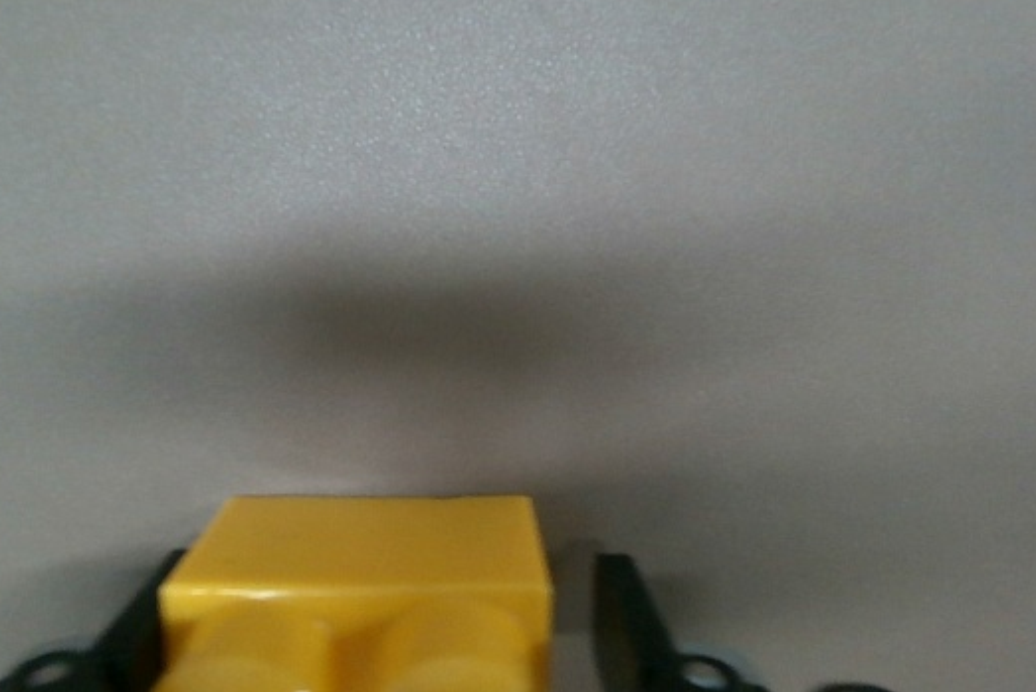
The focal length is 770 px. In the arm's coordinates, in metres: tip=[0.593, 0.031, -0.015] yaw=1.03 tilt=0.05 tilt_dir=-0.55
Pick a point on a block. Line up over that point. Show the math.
Block: at (357, 625)
Going straight down, the gripper lands at: (403, 578)
Error right in the picture ≈ -0.004 m
Error up in the picture ≈ 0.016 m (measured parallel to the ground, though from here the point appears below the landing spot)
Picture right, in the arm's axes = (cos(yaw), sin(yaw)) = (cos(1.03), sin(1.03)) = (0.515, 0.857)
Picture up, in the arm's axes = (-sin(yaw), cos(yaw)) = (-0.857, 0.515)
Move = error right · picture right + error up · picture up = -0.004 · (0.515, 0.857) + 0.016 · (-0.857, 0.515) = (-0.016, 0.005) m
Target = tip + move = (0.593, 0.031) + (-0.016, 0.005) = (0.577, 0.036) m
Length of the move = √((-0.016)² + 0.005²) = 0.017 m
Lined up before the move (within 0.02 m)? 0.017 < 0.02, so yes
